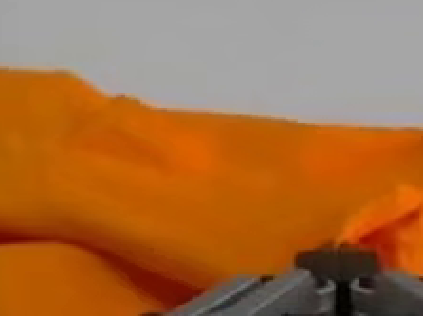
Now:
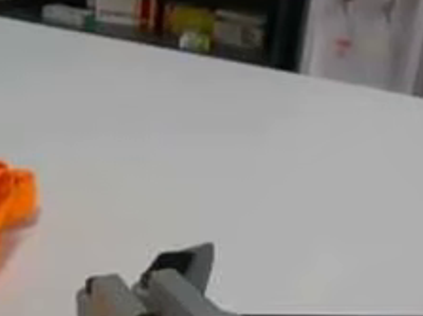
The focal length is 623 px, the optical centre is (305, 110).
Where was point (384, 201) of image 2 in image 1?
[345, 22]
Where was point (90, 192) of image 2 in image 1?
[44, 2]
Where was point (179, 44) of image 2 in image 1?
out of view
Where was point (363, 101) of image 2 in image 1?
out of view
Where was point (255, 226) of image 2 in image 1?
[204, 41]
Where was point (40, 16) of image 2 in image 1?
out of view
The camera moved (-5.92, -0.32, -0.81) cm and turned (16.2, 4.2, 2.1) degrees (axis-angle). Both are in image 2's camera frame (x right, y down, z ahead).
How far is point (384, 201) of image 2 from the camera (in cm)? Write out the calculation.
In image 1: (345, 22)
Lens distortion: small
With the camera's turn undone = (345, 22) rotated by (-16.2, -4.2, -2.1) degrees = (299, 199)
Shift in x = 299 - 384 = -85 px
Pixels from centre = 299 - 305 = -6 px
Depth = (focal length * move right - pixels from centre * move ahead) / shift = (623 * (-5.92) - (-6) * (-0.81)) / (-85) = (-3688.16 - 4.86) / (-85) = -3693.02 / (-85) = 43.4 cm
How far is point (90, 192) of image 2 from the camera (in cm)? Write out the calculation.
In image 1: (44, 2)
Lens distortion: small
With the camera's turn undone = (44, 2) rotated by (-16.2, -4.2, -2.1) degrees = (-10, 190)
Shift in x = -10 - 90 = -100 px
Pixels from centre = -10 - 305 = -315 px
Depth = (focal length * move right - pixels from centre * move ahead) / shift = (623 * (-5.92) - (-315) * (-0.81)) / (-100) = (-3688.16 - 255.15) / (-100) = -3943.31 / (-100) = 39.4 cm
